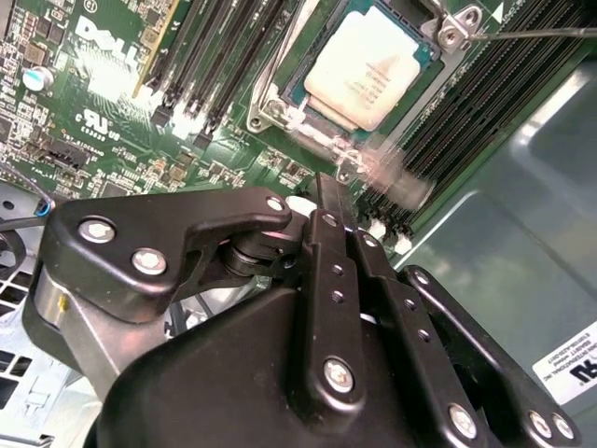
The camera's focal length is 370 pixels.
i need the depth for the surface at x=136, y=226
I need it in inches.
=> Roughly 3.0 inches from the viewpoint.
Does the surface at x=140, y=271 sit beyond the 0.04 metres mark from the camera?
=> yes
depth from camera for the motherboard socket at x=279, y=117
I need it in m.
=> Approximately 0.177 metres.
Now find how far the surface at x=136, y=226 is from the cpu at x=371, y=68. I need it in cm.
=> roughly 13.2 centimetres
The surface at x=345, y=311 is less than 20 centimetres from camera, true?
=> yes
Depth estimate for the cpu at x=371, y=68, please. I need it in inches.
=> Estimated at 6.5 inches.
